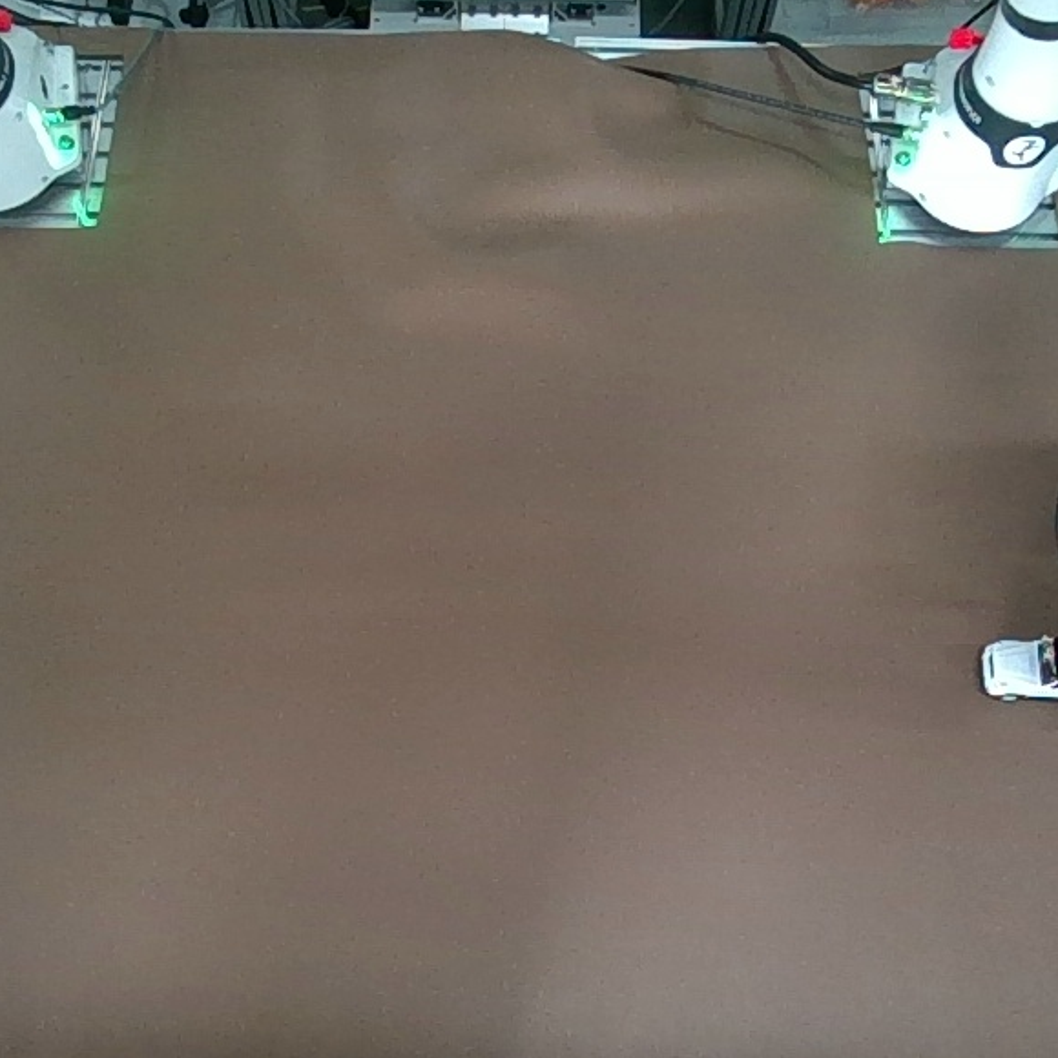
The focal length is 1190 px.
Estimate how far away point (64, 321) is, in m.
1.211
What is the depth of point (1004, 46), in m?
1.074
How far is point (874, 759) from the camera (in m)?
1.067
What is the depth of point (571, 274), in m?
1.215
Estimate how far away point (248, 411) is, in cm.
118.1
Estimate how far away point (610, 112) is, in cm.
125.8
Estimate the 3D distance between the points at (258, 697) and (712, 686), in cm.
41.5
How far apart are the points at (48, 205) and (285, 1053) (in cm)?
90.5
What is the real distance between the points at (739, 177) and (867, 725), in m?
0.594
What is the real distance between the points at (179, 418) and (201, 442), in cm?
3.6
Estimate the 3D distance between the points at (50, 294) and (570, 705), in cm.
68.2
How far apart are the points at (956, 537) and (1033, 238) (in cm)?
35.5
